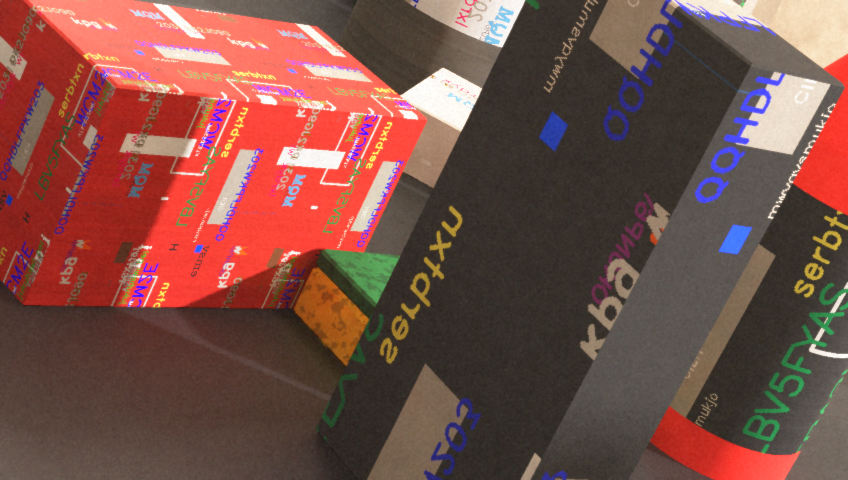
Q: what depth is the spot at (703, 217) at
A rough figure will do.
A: 59 cm
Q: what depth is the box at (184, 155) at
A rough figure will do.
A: 68 cm
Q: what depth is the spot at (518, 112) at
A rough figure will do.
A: 63 cm
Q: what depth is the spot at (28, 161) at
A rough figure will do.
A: 67 cm
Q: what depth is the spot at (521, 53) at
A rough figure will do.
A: 63 cm
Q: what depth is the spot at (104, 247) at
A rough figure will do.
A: 68 cm
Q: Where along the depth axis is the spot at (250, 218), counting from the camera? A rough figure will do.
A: 71 cm
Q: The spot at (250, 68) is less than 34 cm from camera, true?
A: no
